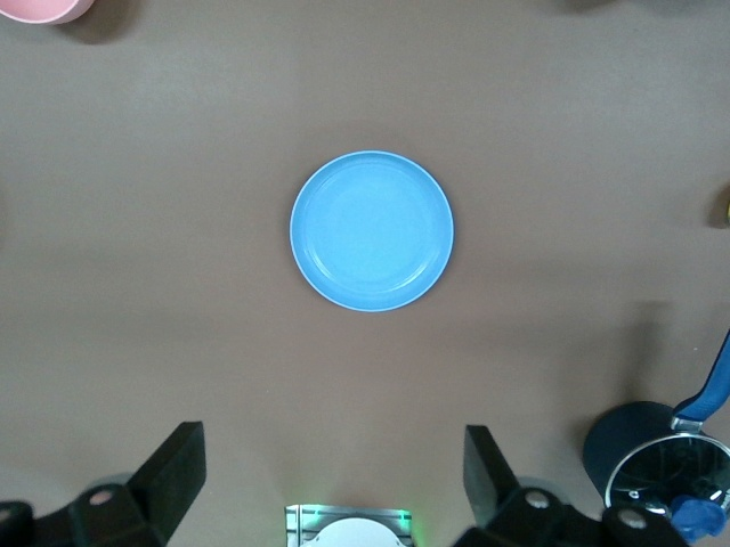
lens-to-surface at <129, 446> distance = 662 millimetres
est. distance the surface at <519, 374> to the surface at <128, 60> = 638 millimetres
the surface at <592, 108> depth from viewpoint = 518 millimetres
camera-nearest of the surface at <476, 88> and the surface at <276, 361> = the surface at <476, 88>
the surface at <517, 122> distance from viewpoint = 524 millimetres
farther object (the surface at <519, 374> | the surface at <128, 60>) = the surface at <519, 374>
